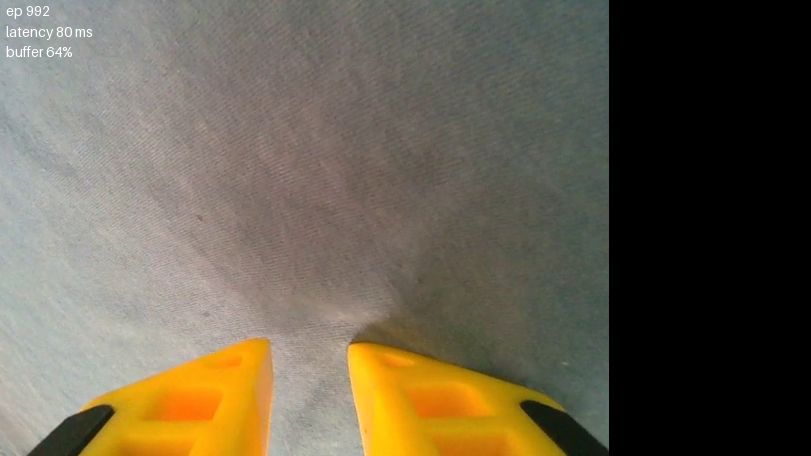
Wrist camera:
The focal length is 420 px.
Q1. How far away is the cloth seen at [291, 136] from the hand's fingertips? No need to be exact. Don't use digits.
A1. five centimetres

